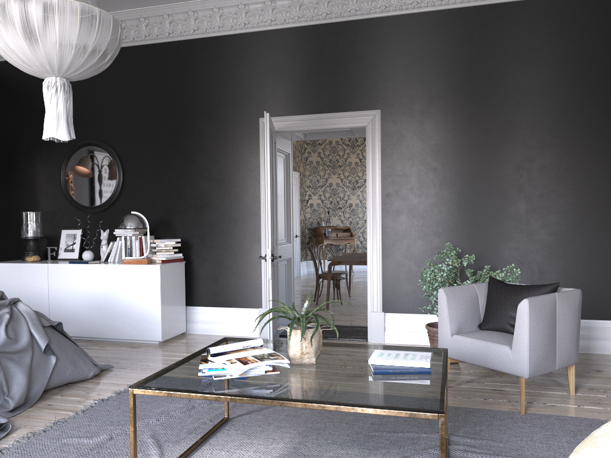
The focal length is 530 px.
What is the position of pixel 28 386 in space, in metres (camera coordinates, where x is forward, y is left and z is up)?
(4.02, 2.10, -1.11)

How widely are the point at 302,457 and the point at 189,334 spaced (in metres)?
3.62

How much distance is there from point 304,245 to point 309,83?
787 cm

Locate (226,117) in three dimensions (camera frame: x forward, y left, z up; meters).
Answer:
(6.20, 0.93, 1.44)

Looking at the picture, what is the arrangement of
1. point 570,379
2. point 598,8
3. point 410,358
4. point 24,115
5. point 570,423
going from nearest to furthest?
point 410,358 < point 570,423 < point 570,379 < point 598,8 < point 24,115

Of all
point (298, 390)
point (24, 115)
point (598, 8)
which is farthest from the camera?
point (24, 115)

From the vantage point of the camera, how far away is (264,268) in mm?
6114

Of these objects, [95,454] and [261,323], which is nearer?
[95,454]

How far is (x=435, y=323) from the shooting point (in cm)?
512

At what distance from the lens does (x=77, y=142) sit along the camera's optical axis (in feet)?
22.2

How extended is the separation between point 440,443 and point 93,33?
286cm

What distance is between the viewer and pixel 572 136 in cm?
522

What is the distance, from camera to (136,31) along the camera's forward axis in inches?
253

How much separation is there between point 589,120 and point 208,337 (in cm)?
464

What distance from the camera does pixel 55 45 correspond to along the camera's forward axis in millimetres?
3011

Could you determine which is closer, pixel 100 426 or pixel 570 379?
pixel 100 426

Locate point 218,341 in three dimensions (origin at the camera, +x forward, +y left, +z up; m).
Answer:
(3.42, 0.56, -0.66)

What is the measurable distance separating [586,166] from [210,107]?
4.12 metres

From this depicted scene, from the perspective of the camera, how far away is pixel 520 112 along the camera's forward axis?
5340 mm

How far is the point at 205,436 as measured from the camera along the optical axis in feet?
10.6

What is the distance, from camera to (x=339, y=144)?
13918mm

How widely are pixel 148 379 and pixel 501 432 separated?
2.17m

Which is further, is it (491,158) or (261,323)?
(261,323)
